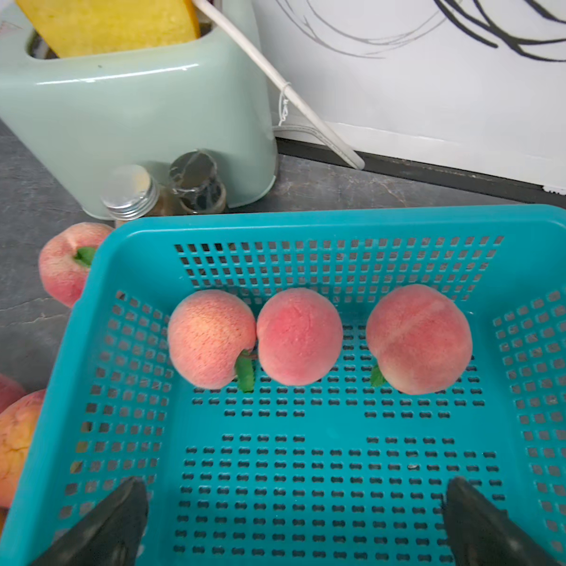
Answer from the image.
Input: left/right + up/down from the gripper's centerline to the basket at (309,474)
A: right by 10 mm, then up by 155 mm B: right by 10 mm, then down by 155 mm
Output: B
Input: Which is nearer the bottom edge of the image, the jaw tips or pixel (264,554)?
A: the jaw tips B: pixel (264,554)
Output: B
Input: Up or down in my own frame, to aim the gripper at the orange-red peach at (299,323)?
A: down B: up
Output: A
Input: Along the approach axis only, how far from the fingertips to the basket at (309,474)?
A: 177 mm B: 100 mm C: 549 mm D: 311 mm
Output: B
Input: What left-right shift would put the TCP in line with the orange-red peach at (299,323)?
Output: right by 2 mm
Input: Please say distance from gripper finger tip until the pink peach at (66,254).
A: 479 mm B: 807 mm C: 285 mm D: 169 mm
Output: C
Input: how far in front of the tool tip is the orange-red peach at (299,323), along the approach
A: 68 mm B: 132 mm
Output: B
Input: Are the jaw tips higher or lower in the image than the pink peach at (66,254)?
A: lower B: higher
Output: A
